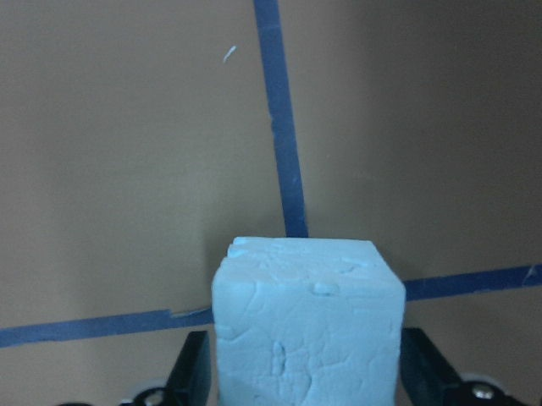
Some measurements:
> Give the 3D distance separating the surface at (17, 130) and the surface at (358, 36). Give it in mm. Reply in plain English.
153 mm
> Depth reading at the surface at (358, 36)? Give it in mm. Reply in plain English.
About 161 mm from the camera.
> Work out how far the surface at (91, 246) is from the surface at (174, 269). Give it in mm. Reply in plain English.
I'd say 40 mm.
> does the surface at (91, 246) sit further than 88 mm away from the lens
Write 1 for yes and 0 for no.
1
> How far would I have to move to get from the surface at (121, 291) to the surface at (179, 306) in a straight line? Give it in mm. Reply in plain English.
About 28 mm.
